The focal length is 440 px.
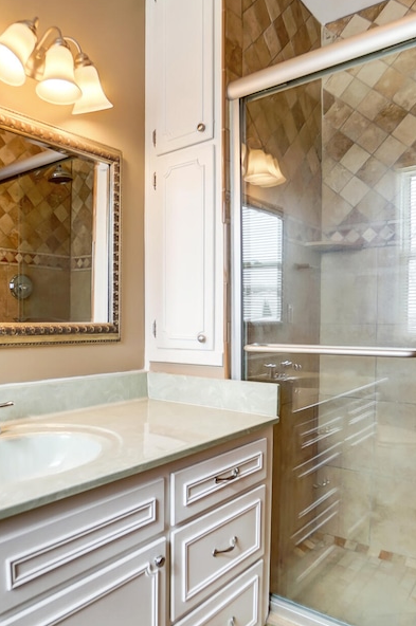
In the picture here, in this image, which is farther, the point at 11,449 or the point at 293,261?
the point at 293,261

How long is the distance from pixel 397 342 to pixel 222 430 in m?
0.71

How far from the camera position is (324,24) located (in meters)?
2.47

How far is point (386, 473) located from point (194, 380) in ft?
2.62

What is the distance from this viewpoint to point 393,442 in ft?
5.70

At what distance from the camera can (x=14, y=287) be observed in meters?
1.34

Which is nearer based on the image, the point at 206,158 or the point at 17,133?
the point at 17,133

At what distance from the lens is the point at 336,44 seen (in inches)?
59.8

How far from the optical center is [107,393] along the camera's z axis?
5.36ft

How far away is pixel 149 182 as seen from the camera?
6.07 ft

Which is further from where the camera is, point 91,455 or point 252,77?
point 252,77

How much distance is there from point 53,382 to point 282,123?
137 centimetres

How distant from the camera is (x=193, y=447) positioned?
114 cm

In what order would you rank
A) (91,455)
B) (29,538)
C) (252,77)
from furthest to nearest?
(252,77) → (91,455) → (29,538)

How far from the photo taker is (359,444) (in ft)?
5.98

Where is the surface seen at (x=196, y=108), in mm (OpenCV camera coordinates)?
(-52, -805, 1720)

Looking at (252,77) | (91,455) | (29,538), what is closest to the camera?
(29,538)

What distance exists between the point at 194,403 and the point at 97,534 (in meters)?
0.83

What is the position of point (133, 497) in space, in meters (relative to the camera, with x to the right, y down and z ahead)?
(-0.18, 0.43, 1.02)

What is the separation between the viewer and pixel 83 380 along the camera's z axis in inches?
60.5

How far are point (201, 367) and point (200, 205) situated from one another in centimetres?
64

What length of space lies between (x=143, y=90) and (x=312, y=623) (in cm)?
220

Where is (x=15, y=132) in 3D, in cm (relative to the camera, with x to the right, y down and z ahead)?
(-62, -58, 134)
